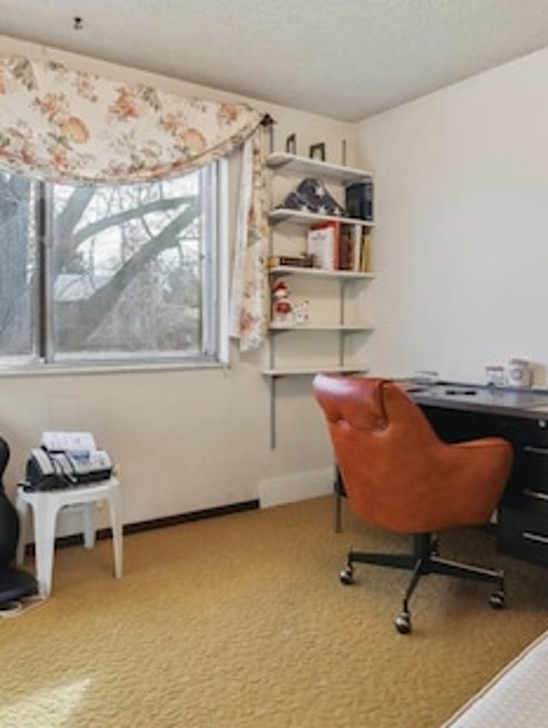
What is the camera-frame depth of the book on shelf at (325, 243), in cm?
366.2
